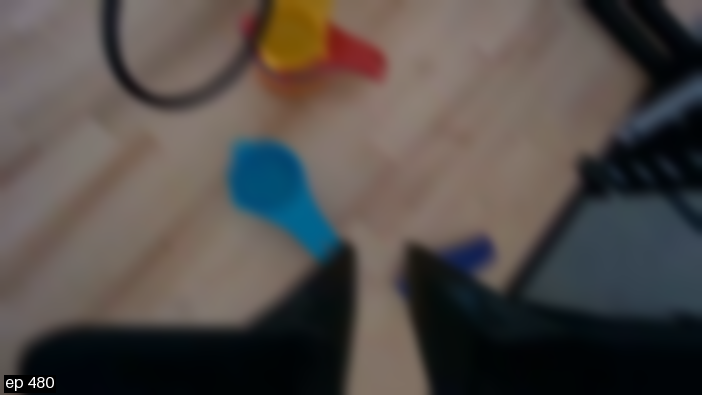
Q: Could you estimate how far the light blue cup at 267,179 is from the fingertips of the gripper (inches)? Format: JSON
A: {"estimate_in": 10.8}
